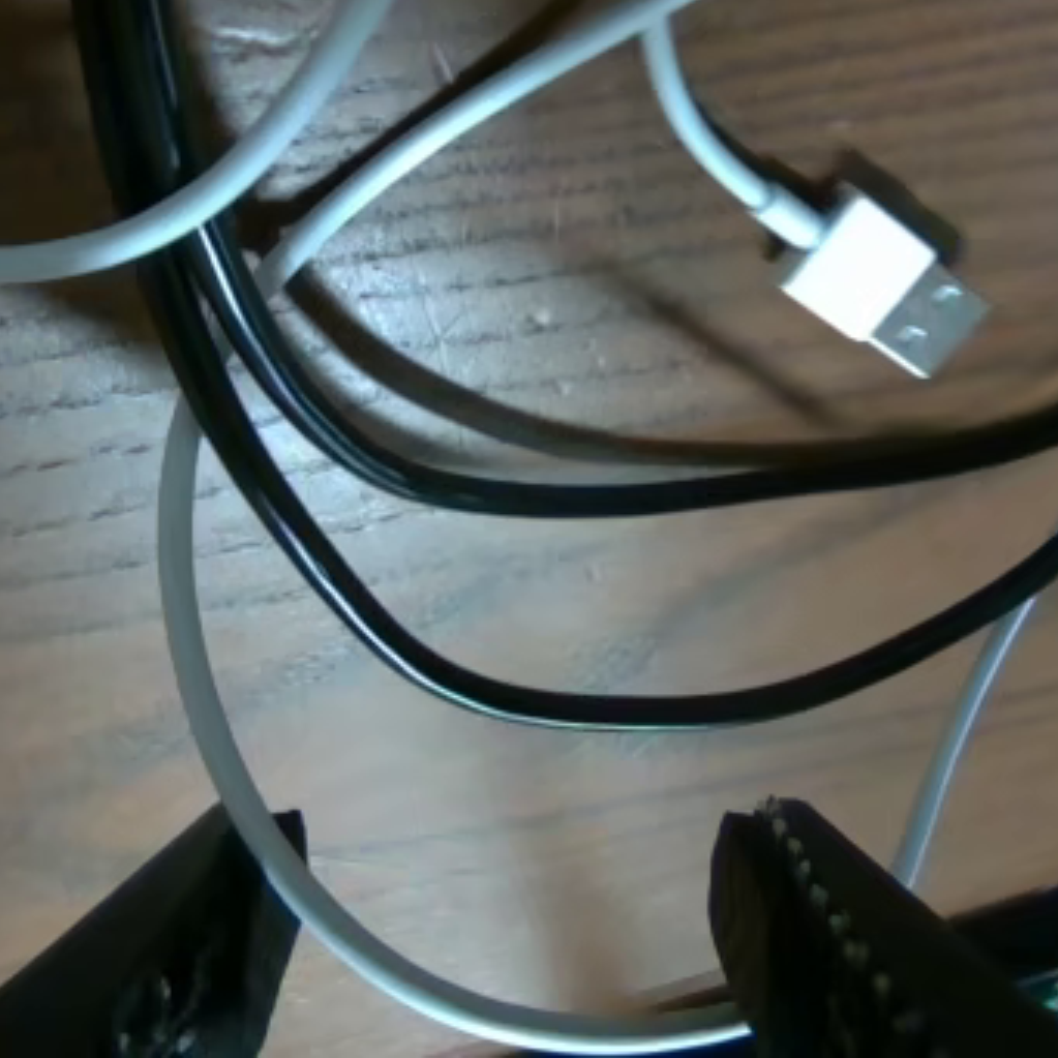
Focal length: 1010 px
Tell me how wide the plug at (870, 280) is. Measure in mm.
14mm
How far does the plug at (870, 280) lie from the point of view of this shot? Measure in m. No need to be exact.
0.12m
